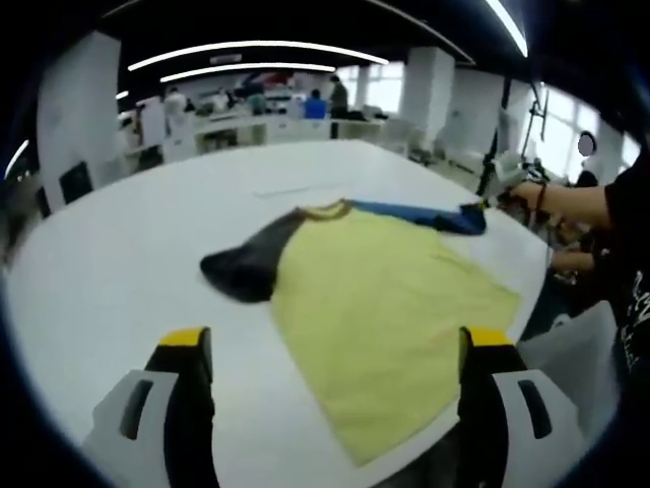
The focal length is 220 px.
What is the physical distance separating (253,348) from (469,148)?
16.677 ft

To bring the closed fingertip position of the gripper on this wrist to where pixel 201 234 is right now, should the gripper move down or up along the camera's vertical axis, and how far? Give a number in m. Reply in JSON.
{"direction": "up", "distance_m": 0.059}

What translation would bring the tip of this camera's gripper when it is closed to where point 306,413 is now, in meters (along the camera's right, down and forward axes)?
(-0.024, 0.118, 0.032)

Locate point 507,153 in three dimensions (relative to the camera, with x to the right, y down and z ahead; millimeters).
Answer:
(375, -184, 324)

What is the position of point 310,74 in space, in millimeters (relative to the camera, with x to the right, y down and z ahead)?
(-670, -4775, 4949)

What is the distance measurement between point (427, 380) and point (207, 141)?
4.981 meters

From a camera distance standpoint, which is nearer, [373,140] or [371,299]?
[371,299]

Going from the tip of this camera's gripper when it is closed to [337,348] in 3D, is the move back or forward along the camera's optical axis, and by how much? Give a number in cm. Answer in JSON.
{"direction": "forward", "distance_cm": 9.7}

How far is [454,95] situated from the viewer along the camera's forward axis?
3539mm

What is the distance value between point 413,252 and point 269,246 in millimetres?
248

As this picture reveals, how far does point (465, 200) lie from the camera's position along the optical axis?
621mm

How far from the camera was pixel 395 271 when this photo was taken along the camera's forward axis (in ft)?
1.075

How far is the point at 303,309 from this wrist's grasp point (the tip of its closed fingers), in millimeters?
145

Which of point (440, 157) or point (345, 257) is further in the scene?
point (440, 157)

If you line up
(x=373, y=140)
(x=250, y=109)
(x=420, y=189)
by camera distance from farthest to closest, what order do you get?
(x=250, y=109) > (x=373, y=140) > (x=420, y=189)

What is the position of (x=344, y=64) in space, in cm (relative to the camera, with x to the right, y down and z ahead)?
(35.5, -534.6, 504.6)

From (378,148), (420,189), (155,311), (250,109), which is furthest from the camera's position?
(250,109)

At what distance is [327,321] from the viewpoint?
0.249 meters

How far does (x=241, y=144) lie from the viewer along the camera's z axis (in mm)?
4009

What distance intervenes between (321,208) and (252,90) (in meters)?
6.202

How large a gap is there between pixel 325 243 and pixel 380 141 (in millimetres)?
2423

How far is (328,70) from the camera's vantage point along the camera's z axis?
507.8cm

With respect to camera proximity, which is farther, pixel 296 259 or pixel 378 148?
pixel 378 148

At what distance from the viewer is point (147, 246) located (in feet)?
1.051

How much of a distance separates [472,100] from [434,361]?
5.275m

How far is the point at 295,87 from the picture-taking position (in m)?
4.974

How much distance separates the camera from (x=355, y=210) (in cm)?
47.1
